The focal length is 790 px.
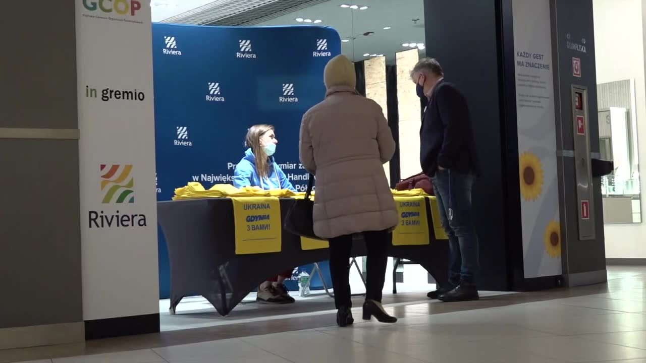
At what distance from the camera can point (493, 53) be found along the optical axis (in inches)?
260

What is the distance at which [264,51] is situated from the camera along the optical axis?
863cm

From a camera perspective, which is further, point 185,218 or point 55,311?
point 185,218

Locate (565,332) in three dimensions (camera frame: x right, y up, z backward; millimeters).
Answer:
(1187, -740, -3846)

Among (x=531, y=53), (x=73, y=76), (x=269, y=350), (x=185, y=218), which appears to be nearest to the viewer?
(x=269, y=350)

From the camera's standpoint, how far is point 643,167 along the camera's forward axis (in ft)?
34.4

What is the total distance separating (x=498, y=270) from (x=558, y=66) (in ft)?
6.19

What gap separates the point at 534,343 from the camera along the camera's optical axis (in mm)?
3486

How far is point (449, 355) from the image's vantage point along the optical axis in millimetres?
3227

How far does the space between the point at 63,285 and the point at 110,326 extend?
1.21 feet

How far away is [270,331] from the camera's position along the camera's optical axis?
4.42m

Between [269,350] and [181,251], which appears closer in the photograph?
[269,350]

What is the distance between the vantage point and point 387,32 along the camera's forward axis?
11.8 meters

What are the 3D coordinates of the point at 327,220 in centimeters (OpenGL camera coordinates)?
(3, -21, -433)

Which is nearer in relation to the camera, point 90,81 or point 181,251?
point 90,81

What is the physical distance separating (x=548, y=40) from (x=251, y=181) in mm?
2901

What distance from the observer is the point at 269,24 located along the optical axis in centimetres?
1234

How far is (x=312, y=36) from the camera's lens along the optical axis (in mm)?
8812

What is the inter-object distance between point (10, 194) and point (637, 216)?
8.72 m

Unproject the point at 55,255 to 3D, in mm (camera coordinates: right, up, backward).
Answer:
(-1411, -392, -4141)

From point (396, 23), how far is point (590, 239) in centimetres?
551

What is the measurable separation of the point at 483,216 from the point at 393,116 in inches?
229

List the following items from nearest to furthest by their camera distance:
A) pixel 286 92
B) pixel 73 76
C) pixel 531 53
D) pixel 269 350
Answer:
pixel 269 350 → pixel 73 76 → pixel 531 53 → pixel 286 92
